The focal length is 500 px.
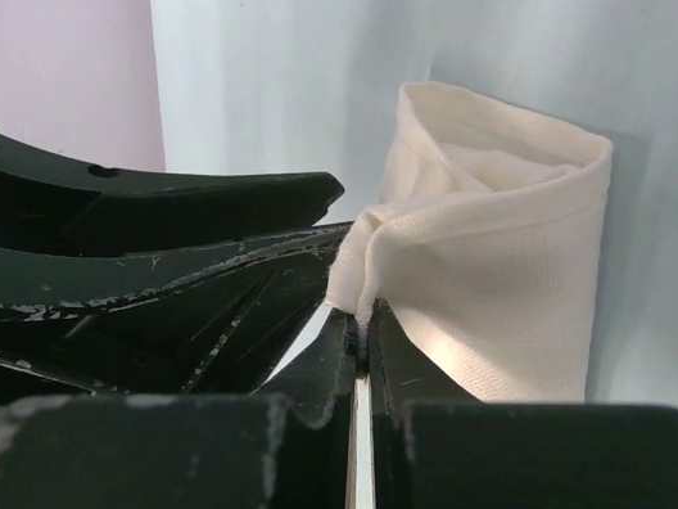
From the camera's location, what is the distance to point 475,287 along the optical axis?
0.447 ft

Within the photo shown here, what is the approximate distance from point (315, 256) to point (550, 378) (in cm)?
8.0

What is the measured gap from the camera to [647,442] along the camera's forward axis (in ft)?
0.10

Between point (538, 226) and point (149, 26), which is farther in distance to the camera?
point (149, 26)

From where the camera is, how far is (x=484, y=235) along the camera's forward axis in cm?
12.9

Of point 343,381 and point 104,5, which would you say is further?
point 104,5

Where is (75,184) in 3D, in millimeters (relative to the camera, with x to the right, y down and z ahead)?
(-79, -21, 155)

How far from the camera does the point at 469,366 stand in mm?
145

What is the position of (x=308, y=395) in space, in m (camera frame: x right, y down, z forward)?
(-0.005, 0.022, 0.078)

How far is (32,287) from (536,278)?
12.3cm

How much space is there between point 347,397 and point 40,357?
0.09 meters

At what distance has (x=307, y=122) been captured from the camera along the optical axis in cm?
27.4

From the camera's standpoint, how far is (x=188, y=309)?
0.15 m

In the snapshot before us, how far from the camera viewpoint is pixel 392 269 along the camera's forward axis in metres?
0.13

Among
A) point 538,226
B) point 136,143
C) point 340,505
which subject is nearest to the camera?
point 340,505

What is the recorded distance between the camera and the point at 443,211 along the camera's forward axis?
0.417ft

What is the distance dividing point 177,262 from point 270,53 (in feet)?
0.65

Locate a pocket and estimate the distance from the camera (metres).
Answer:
(505,258), 0.131 metres
